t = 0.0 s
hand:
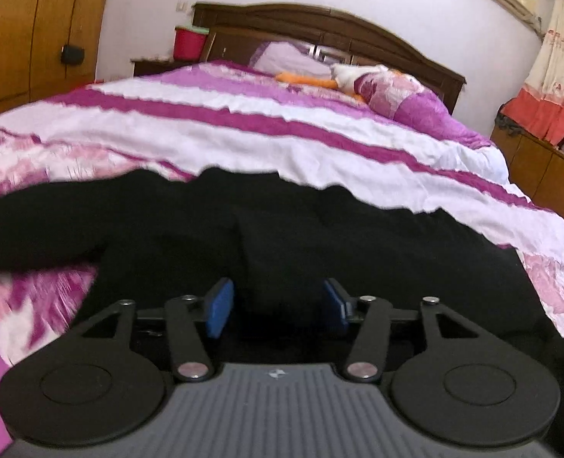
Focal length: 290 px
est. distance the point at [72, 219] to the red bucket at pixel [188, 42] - 2.0 m.
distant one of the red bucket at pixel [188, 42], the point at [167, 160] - The red bucket at pixel [188, 42].
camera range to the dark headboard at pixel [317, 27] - 1.6 m.
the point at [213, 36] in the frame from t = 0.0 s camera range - 1.7 m.
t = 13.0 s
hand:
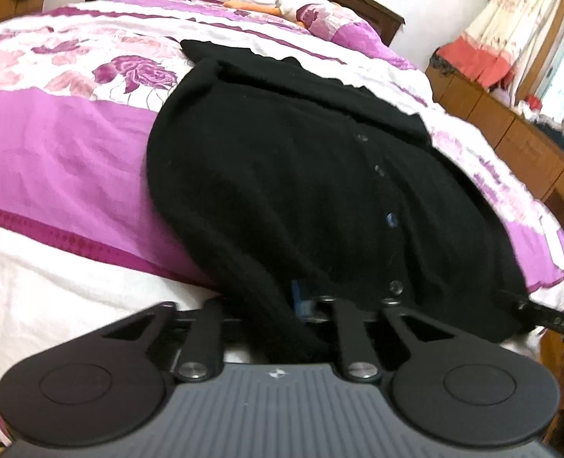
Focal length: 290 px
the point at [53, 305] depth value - 0.1 m.
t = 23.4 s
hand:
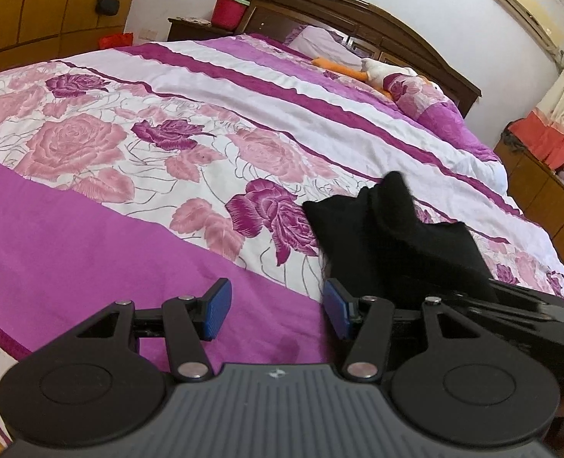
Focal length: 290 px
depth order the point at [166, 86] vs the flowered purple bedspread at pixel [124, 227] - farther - The point at [166, 86].
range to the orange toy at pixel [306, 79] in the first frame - 1.4 m.
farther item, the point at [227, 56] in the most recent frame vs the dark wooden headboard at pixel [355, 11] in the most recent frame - The dark wooden headboard at pixel [355, 11] in the most recent frame.
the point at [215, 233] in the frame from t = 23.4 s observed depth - 0.2 m.
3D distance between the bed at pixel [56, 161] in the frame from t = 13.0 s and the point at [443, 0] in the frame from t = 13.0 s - 2.9 m.
